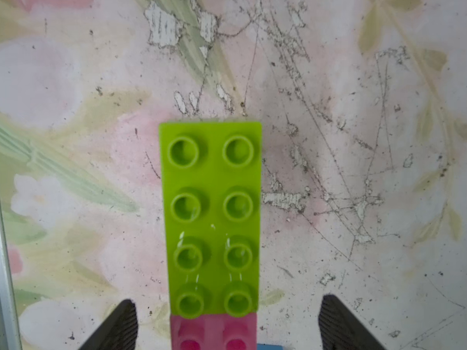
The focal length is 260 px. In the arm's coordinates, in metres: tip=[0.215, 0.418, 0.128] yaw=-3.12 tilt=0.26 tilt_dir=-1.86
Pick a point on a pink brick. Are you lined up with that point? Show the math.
Pink brick: pixel (215, 348)
Going straight down, the gripper lands at: (227, 313)
Offset right in the image ≈ -0.004 m
Offset up in the image ≈ -0.012 m
Image right, in the arm's axes = (cos(yaw), sin(yaw)) = (cos(-3.12), sin(-3.12)) = (-1.000, -0.022)
Image up, in the arm's axes = (-sin(yaw), cos(yaw)) = (0.022, -1.000)
Move = offset right × image right + offset up × image up = -0.004 × (-1.000, -0.022) + (-0.012) × (0.022, -1.000) = (0.004, 0.012) m
New position = tip + move = (0.215, 0.418) + (0.004, 0.012) = (0.219, 0.430) m
Distance to move = √(0.004² + 0.012²) = 0.013 m
Lined up (within 0.02 m)? 0.013 < 0.02, so yes
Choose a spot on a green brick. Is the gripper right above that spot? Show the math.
Green brick: pixel (210, 152)
Going straight down, the gripper lands at: (227, 313)
Offset right in the image ≈ -0.006 m
Offset up in the image ≈ 0.056 m
Image right, in the arm's axes = (cos(yaw), sin(yaw)) = (cos(-3.12), sin(-3.12)) = (-1.000, -0.022)
Image up, in the arm's axes = (-sin(yaw), cos(yaw)) = (0.022, -1.000)
Move = offset right × image right + offset up × image up = -0.006 × (-1.000, -0.022) + 0.056 × (0.022, -1.000) = (0.007, -0.056) m
New position = tip + move = (0.215, 0.418) + (0.007, -0.056) = (0.222, 0.362) m
Distance to move = √(0.007² + (-0.056)²) = 0.056 m
Lined up (within 0.02 m)? 0.056 ≥ 0.02, so no
